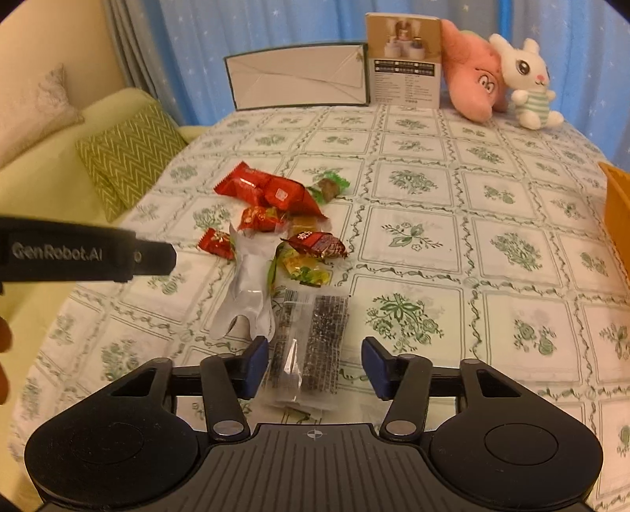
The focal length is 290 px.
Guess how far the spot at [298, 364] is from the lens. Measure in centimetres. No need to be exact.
about 16 centimetres
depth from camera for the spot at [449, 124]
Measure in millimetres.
about 401 millimetres
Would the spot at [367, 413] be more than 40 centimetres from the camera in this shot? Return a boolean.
false
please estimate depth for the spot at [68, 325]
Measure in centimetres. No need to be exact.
about 22 centimetres
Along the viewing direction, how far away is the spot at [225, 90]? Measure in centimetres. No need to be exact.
about 100 centimetres
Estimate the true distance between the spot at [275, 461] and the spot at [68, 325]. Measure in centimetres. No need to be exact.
about 30 centimetres
